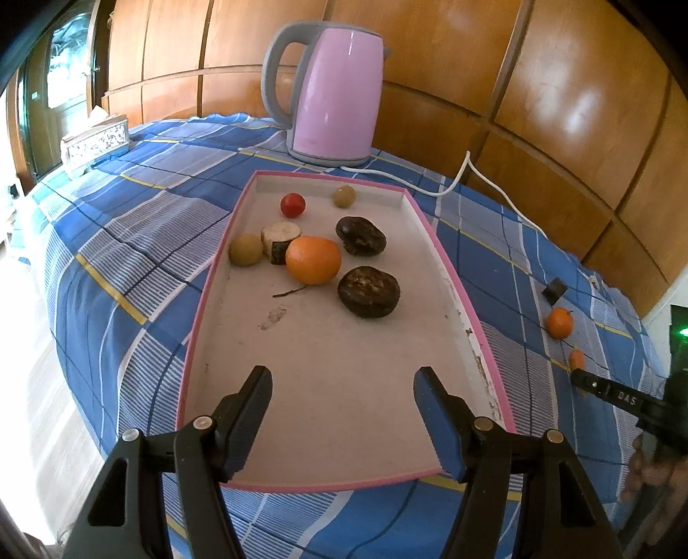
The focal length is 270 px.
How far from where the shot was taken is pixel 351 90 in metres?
0.296

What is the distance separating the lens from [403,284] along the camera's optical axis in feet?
0.755

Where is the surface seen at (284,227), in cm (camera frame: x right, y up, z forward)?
(-4.8, 6.0, 21.3)

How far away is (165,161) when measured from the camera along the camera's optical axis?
346 mm

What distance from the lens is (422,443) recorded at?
14.2cm

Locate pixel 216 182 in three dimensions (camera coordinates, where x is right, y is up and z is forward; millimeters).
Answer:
(-169, 158, 304)

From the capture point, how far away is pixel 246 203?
24.7 cm

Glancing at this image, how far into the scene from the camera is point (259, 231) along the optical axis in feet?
0.792

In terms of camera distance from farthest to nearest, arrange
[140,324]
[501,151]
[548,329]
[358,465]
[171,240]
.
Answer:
[501,151], [548,329], [171,240], [140,324], [358,465]

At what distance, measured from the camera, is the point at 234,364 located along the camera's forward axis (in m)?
0.153

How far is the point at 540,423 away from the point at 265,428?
22.1cm

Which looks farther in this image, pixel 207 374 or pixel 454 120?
pixel 454 120

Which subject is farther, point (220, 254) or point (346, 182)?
point (346, 182)

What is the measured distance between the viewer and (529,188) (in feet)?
1.390

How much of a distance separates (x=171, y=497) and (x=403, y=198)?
1.220 feet

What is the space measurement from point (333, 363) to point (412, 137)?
509 mm

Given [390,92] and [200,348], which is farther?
[390,92]

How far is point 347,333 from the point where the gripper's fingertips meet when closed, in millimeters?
56

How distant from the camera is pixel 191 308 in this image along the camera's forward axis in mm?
172

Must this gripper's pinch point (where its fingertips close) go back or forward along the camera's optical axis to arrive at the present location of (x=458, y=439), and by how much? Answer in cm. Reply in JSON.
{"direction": "back", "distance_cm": 6.4}

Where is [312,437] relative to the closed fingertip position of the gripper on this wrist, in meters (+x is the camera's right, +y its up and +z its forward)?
(-0.016, -0.043, 0.004)

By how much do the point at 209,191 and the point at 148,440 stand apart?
0.309 m

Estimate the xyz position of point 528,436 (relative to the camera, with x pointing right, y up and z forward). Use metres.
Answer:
(0.063, -0.046, 0.064)

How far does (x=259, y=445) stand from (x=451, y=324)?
0.556ft

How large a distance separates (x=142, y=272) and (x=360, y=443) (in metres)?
0.218

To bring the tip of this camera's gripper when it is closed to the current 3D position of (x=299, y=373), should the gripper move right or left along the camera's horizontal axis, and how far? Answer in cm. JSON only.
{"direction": "left", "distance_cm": 2.6}

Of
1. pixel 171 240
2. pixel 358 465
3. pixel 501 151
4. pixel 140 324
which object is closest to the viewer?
pixel 358 465
